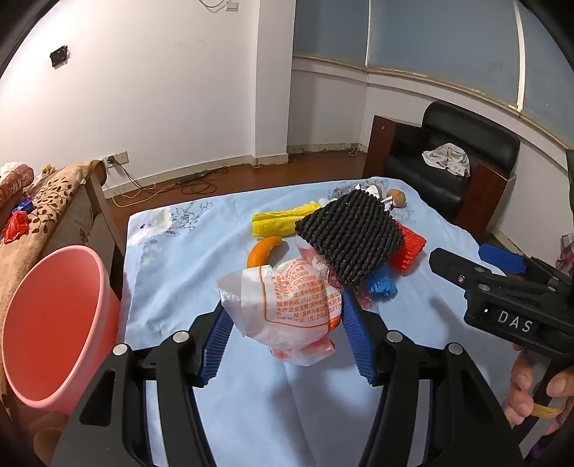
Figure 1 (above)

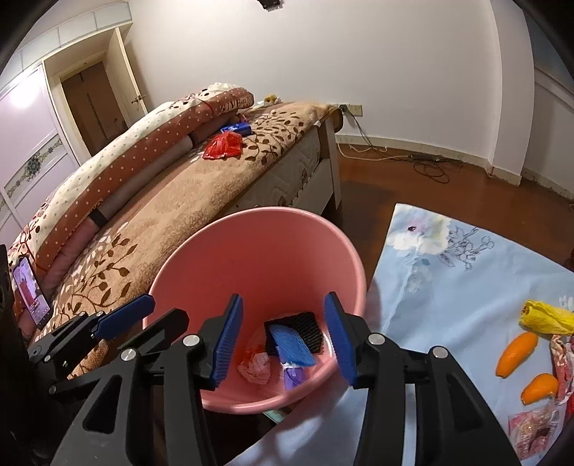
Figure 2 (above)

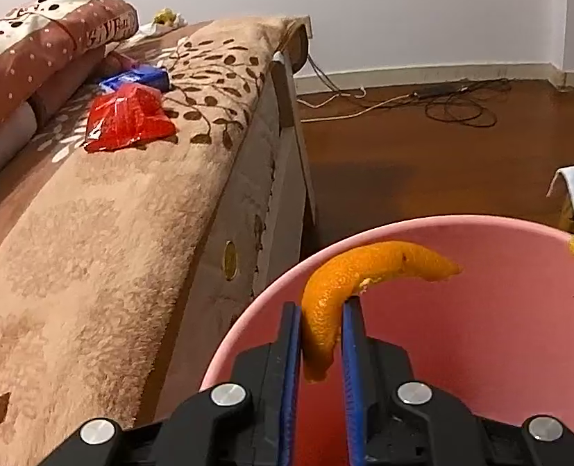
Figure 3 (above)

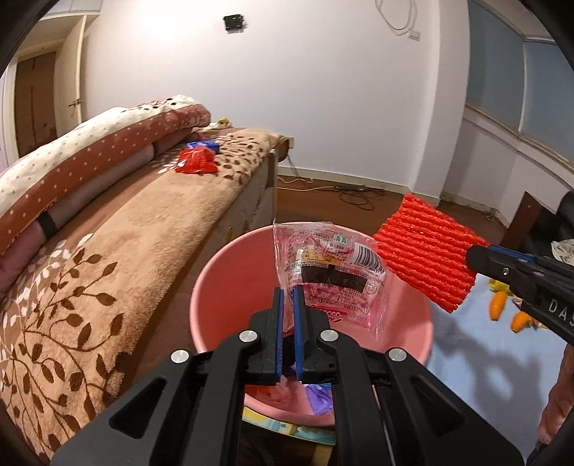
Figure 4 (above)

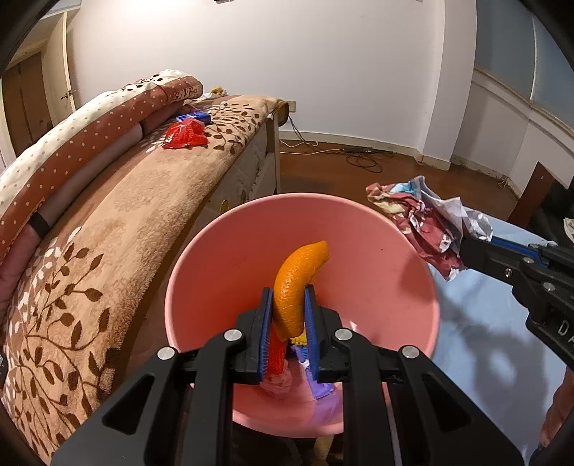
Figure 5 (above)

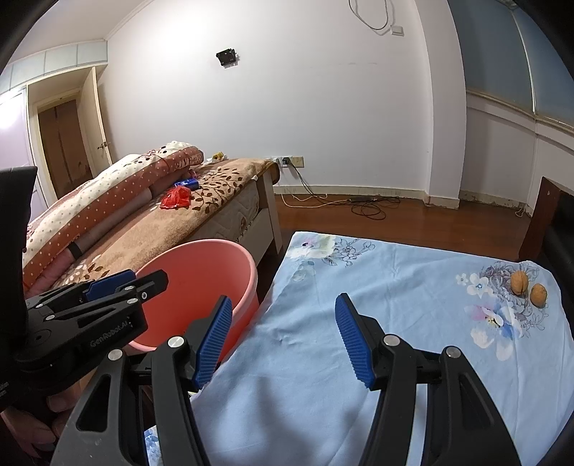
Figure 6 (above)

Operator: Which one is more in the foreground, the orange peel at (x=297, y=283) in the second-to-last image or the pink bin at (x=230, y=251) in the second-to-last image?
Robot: the orange peel
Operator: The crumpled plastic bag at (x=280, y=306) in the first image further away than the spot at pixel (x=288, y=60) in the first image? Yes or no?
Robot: no
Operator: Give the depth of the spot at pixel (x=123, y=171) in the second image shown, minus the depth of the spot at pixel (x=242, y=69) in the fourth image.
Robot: -0.868 m
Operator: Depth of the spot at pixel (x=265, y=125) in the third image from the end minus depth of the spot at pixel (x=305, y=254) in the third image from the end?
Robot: 1.388 m
